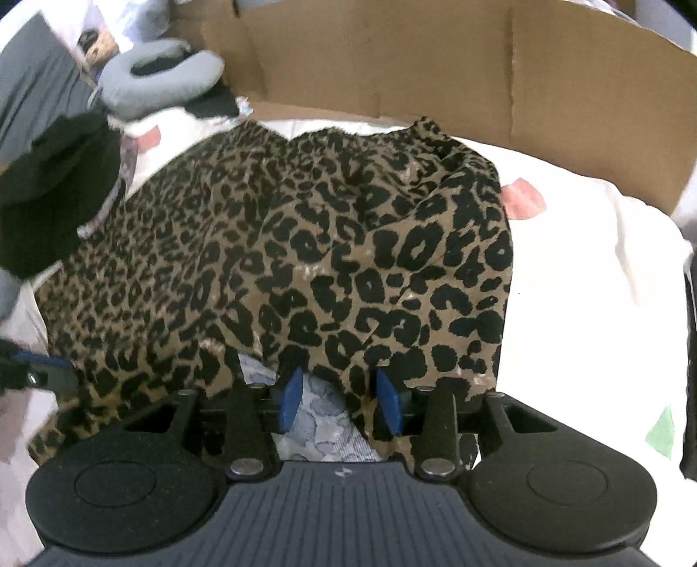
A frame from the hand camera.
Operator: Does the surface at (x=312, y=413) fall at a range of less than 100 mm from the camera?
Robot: nope
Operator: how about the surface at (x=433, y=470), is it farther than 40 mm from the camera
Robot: yep
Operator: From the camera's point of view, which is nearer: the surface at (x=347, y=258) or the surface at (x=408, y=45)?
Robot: surface at (x=347, y=258)
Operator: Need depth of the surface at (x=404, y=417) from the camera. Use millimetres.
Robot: 83
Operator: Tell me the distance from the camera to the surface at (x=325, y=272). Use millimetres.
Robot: 182
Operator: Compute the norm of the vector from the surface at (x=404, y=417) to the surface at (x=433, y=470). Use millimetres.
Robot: 31
